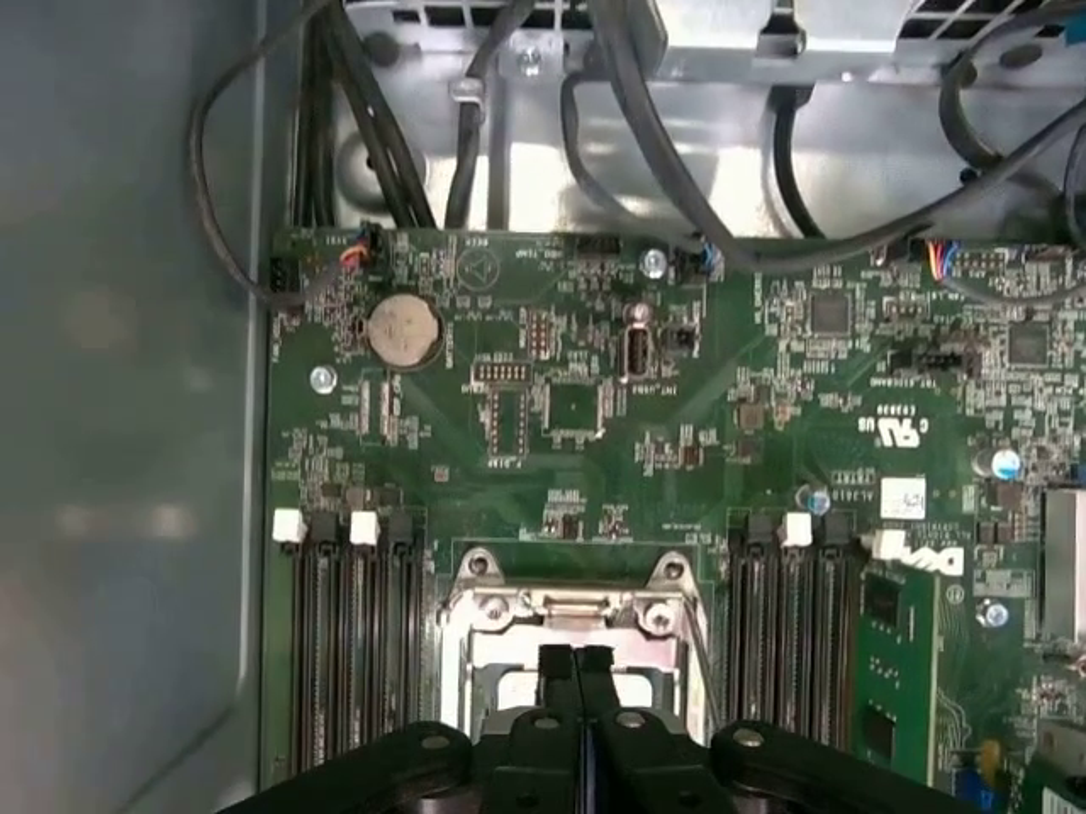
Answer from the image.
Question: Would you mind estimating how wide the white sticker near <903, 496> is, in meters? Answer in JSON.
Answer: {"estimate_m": 0.013}

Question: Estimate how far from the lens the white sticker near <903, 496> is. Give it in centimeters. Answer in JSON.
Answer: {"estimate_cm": 19.3}

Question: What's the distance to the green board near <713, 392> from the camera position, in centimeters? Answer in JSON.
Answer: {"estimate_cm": 19.4}

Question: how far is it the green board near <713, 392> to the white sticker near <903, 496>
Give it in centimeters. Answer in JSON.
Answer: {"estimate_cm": 6.3}

